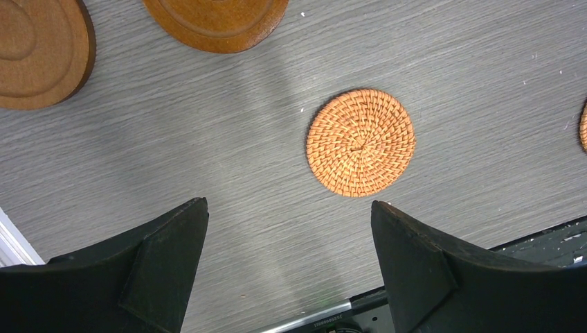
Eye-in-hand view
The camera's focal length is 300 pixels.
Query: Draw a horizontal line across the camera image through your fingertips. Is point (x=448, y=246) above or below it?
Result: below
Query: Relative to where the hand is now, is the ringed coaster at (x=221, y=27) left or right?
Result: left
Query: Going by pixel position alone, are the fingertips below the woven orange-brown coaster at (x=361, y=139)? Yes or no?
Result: yes
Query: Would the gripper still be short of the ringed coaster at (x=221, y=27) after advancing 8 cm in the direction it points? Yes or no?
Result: yes
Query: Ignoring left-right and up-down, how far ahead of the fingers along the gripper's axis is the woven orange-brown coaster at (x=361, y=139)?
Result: approx. 10.7 cm
